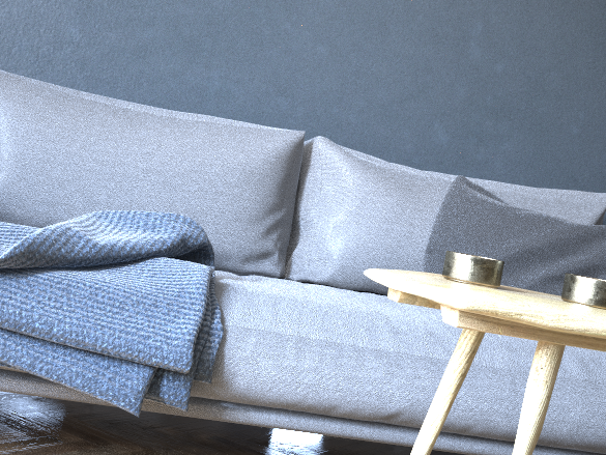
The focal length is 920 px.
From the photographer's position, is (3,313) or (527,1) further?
(527,1)

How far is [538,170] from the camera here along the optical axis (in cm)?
281

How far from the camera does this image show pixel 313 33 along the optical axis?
103 inches

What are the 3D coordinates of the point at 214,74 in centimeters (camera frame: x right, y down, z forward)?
(-25, -43, 256)

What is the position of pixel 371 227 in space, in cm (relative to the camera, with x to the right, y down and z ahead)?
(17, 0, 228)

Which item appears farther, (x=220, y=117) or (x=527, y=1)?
(x=527, y=1)

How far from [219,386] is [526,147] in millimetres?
1516

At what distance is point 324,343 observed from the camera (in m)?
1.73

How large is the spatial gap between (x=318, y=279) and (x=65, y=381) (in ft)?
2.99

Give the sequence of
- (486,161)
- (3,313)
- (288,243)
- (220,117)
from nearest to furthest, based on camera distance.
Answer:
(3,313), (288,243), (220,117), (486,161)

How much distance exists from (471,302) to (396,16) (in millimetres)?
1905

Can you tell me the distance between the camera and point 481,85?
275 cm

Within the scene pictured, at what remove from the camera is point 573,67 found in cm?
281

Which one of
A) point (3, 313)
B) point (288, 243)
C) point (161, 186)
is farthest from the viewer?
point (288, 243)

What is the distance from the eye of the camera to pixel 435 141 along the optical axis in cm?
273

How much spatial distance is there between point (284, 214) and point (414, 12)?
791 mm

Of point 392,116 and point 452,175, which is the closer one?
point 452,175

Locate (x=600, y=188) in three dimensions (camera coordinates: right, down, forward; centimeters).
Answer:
(91, -12, 286)

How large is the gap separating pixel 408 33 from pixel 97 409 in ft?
4.49

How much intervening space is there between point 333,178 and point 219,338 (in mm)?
787

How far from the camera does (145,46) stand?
251 centimetres

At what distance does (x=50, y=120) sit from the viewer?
2110 mm

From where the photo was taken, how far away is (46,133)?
210cm
